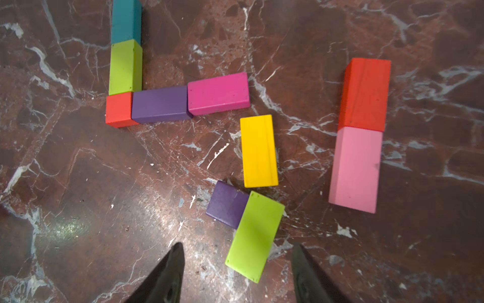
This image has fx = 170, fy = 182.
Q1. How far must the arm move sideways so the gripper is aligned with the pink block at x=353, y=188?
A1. From here, 3.6 inches right.

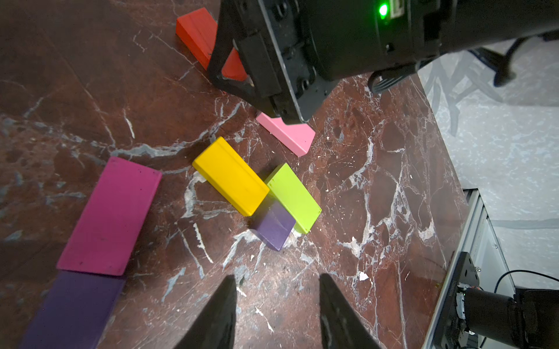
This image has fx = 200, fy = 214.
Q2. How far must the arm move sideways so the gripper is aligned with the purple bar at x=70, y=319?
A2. From here, 4.1 inches left.

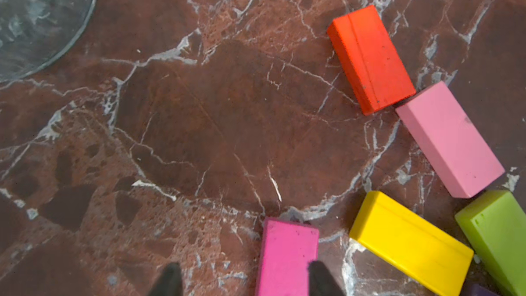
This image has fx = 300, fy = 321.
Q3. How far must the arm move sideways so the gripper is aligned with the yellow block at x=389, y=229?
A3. From here, 3.1 inches right.

